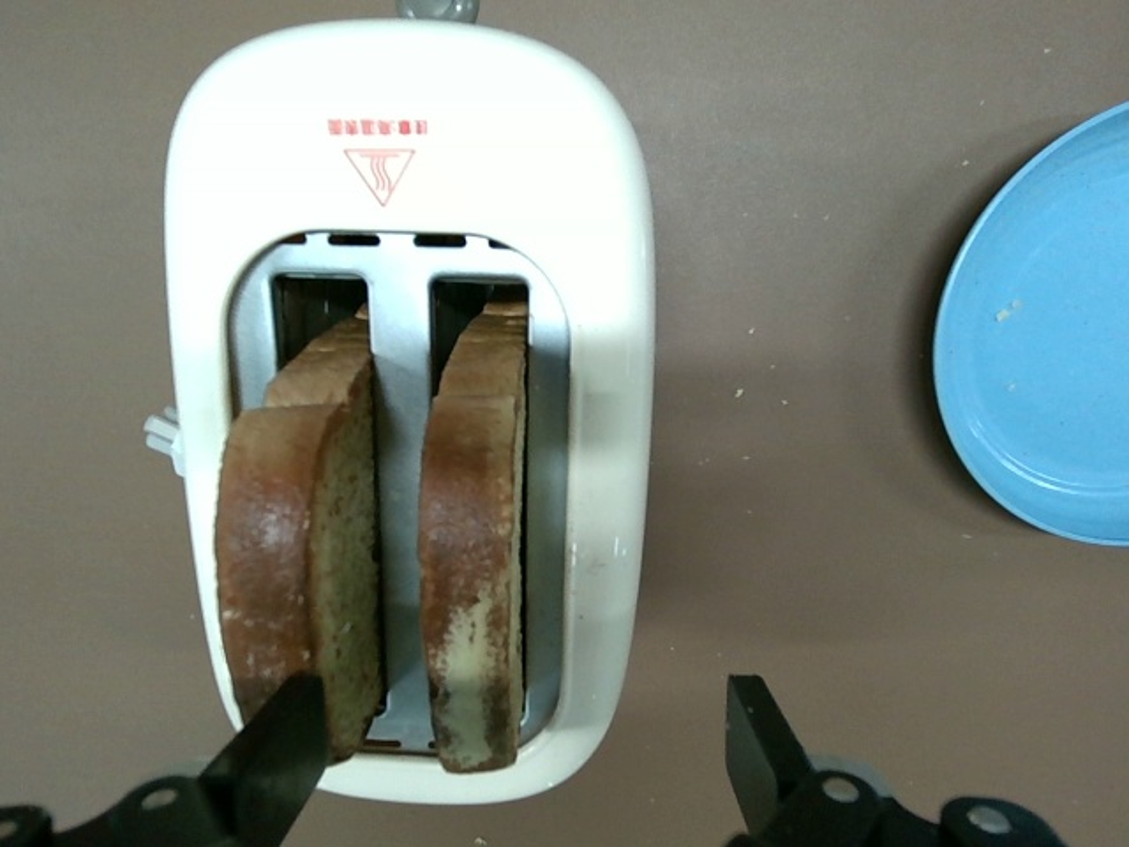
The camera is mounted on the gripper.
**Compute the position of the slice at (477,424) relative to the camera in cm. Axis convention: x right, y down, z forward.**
[-1.9, -0.1, 14.0]

